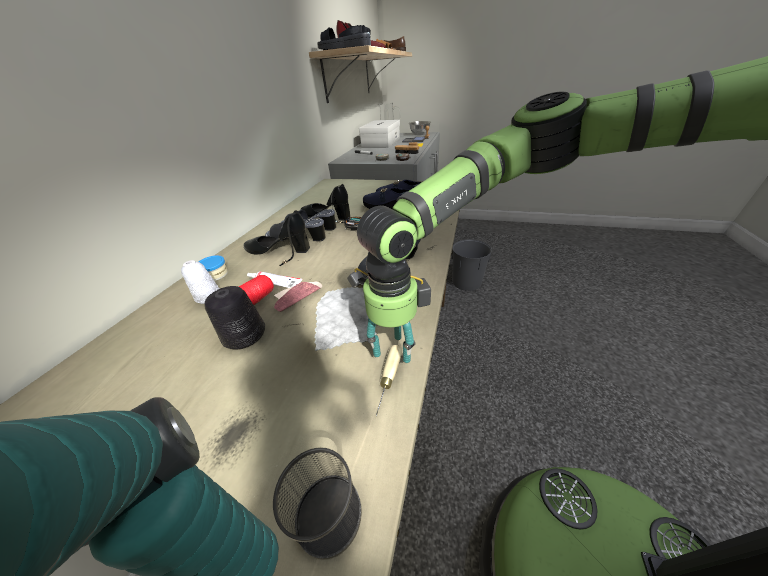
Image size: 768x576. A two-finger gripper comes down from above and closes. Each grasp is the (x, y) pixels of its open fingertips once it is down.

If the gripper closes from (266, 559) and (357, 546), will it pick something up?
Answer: No

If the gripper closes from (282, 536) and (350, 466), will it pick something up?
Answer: Yes

